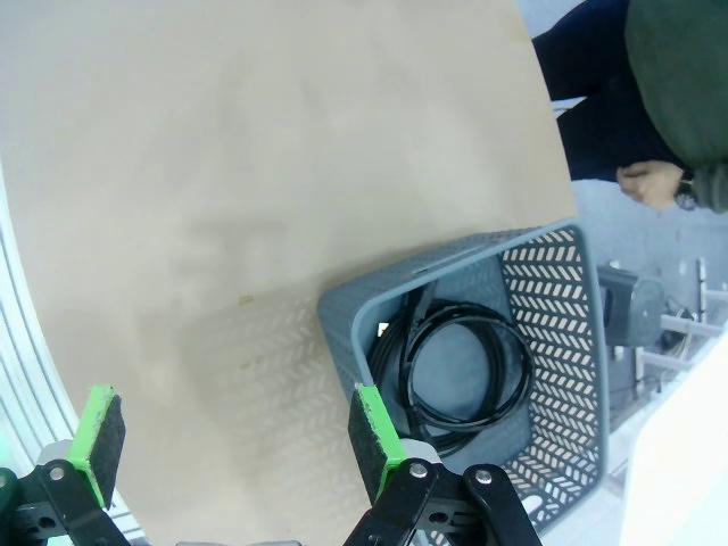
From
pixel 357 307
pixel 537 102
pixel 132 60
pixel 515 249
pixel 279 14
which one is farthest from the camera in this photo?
pixel 537 102

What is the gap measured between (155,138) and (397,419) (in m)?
0.352

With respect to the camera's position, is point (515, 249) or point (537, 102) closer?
point (515, 249)

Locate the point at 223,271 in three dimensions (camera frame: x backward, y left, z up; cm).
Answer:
(-33.8, 12.0, 0.8)

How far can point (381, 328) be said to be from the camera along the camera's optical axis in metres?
0.393

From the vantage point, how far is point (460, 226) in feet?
1.352

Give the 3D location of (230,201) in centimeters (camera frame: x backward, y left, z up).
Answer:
(-33.5, 11.4, 6.7)

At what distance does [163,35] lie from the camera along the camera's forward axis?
0.297 meters

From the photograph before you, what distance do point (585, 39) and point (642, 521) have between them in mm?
992

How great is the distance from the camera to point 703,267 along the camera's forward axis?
6.225ft

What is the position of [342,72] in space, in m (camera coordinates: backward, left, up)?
(-0.356, 0.020, 0.198)

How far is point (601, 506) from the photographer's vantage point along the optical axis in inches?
43.15

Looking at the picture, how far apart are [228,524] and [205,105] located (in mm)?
405

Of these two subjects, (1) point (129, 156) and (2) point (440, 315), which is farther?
(2) point (440, 315)

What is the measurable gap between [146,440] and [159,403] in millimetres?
42

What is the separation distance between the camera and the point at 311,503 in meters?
0.383

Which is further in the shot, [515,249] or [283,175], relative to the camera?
[515,249]

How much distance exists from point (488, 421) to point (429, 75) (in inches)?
14.67

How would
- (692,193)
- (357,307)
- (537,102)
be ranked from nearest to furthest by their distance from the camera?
1. (357,307)
2. (537,102)
3. (692,193)

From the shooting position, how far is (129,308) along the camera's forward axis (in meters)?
0.312

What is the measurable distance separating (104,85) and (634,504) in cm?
104.9

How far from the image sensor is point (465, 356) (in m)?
0.430

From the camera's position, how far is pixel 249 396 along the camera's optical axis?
13.95 inches
